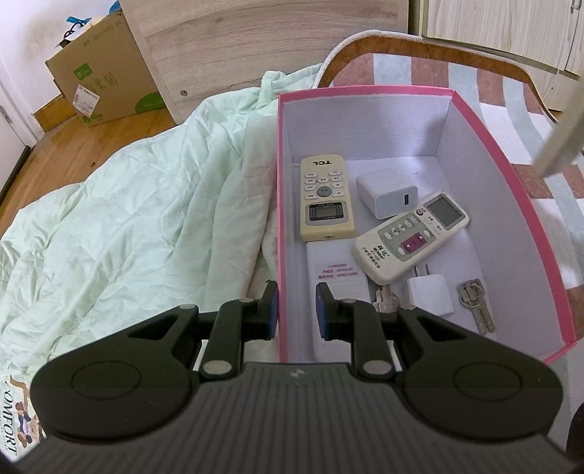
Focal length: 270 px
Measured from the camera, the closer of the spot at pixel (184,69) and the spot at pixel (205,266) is the spot at pixel (205,266).
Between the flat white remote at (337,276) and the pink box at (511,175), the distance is 185 millimeters.
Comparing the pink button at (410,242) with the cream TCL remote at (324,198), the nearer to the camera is the pink button.
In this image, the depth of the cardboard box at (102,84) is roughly 455 millimeters.
